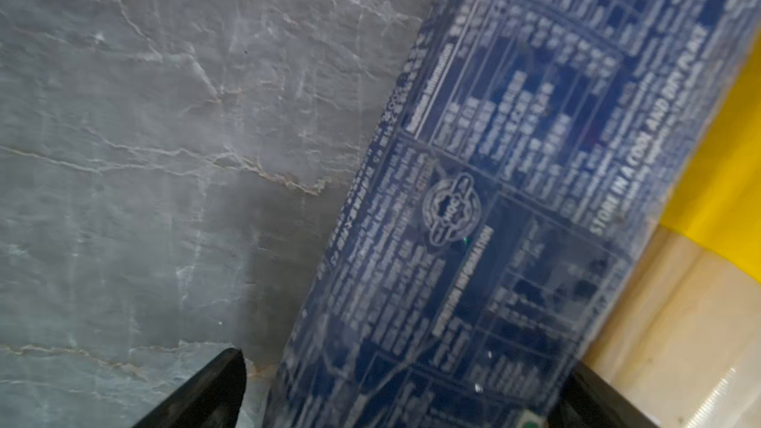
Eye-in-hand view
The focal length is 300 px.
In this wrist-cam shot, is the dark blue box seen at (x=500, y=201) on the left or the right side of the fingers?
right
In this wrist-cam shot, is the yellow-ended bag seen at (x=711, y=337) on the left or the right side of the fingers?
right
